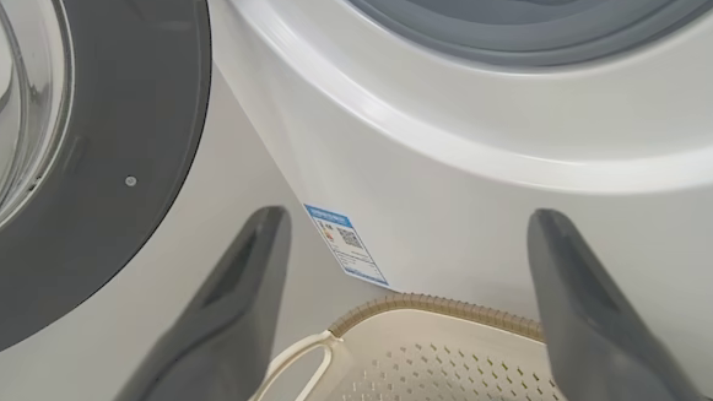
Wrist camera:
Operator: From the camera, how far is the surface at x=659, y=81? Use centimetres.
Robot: The camera is 30.1 cm from the surface at x=659, y=81.
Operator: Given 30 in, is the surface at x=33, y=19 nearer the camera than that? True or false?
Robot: true
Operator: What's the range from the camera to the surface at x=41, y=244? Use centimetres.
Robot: That's 44.0 cm.
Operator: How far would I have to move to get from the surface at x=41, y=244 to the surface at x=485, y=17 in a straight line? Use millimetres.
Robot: Around 341 mm, point to point.
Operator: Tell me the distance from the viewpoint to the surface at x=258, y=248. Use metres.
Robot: 0.097 m, roughly.
